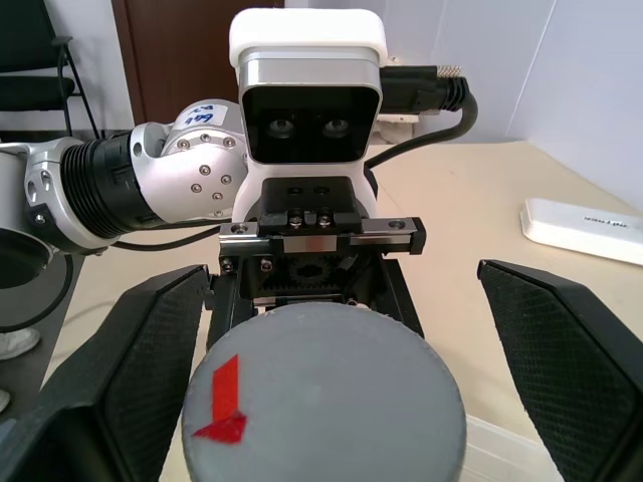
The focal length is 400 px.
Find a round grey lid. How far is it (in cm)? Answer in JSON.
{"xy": [340, 394], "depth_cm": 6.6}
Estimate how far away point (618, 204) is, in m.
0.636
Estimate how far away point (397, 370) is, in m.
0.073
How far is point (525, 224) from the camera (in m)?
0.543
